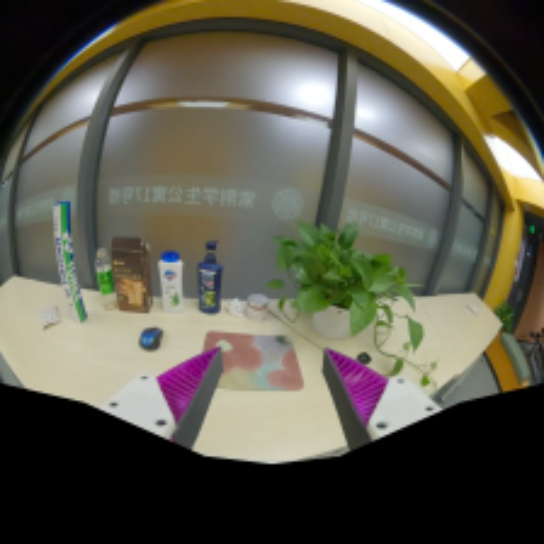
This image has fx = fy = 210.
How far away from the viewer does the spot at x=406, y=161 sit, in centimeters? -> Roughly 80.6 centimeters from the viewpoint.
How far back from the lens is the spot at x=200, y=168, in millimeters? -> It's 667 millimeters away.
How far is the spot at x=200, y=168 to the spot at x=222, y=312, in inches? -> The distance is about 20.3 inches.
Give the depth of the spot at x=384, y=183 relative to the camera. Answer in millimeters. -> Approximately 834 millimeters.
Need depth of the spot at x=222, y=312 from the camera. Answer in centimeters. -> It's roughly 70.8 centimeters from the lens.
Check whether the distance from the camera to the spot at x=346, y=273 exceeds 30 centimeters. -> yes
